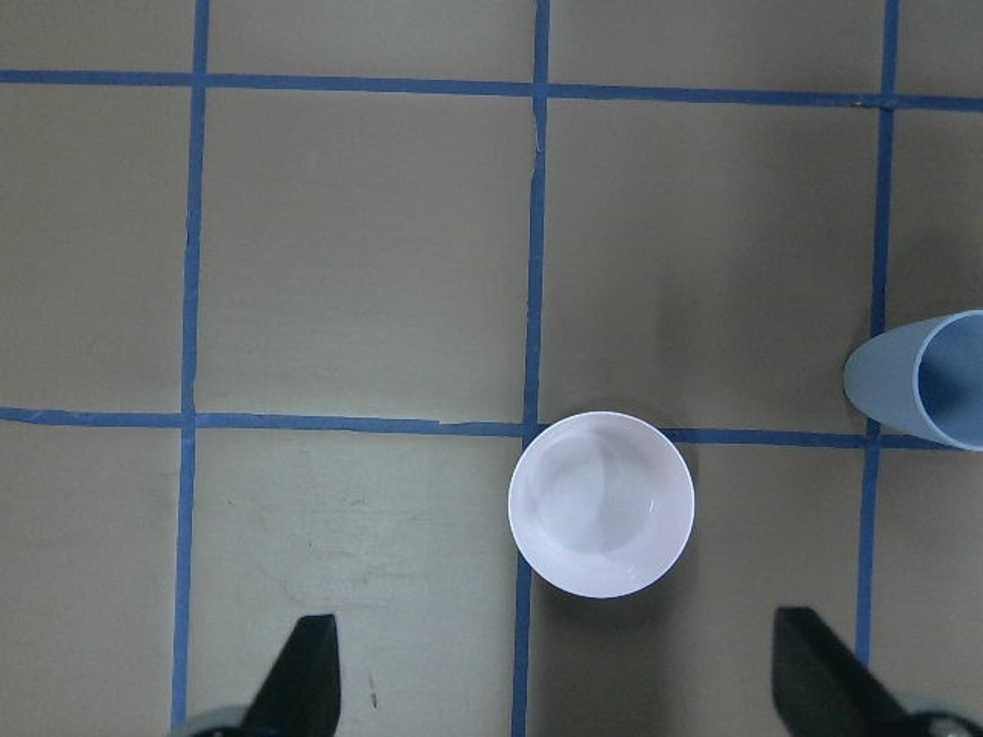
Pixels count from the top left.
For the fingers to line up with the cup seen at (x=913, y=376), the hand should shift 0.218 m to the right.
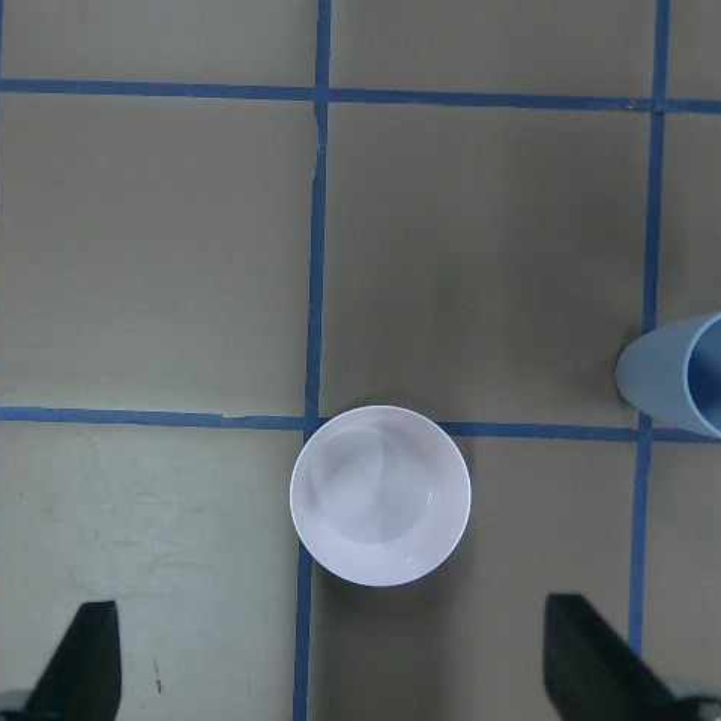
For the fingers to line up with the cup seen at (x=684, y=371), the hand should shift 0.222 m to the right.
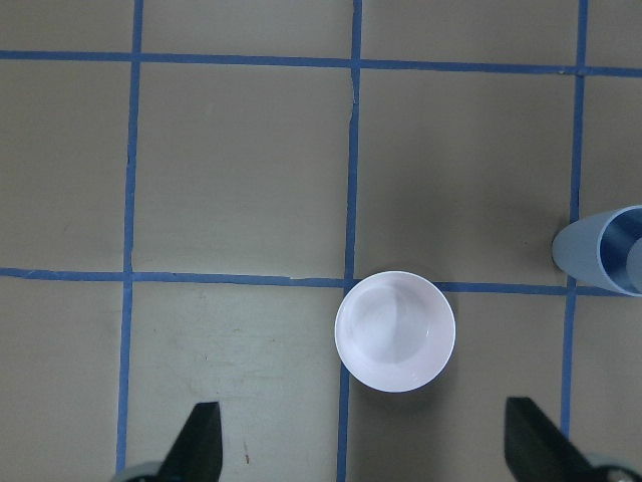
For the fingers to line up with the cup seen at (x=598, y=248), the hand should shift 0.222 m to the right.
